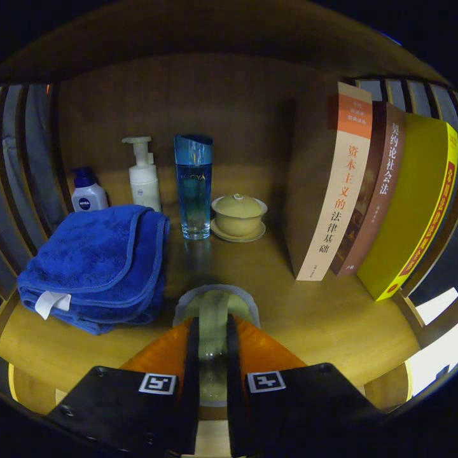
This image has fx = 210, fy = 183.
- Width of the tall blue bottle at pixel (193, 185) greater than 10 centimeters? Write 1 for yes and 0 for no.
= 0
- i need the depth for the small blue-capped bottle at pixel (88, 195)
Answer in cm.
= 31.5
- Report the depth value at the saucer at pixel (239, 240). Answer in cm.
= 33.2
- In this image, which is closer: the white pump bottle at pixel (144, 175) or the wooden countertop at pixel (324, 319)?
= wooden countertop
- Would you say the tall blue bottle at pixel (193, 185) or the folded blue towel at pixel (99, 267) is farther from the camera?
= tall blue bottle
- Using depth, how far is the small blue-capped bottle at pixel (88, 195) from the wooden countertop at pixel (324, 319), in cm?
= 41.8
